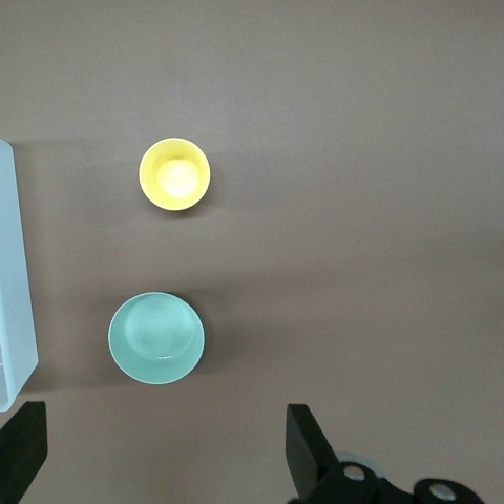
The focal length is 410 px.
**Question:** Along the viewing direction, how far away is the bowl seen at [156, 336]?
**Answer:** 55.6cm.

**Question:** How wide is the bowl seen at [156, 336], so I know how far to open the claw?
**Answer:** 12.5cm.

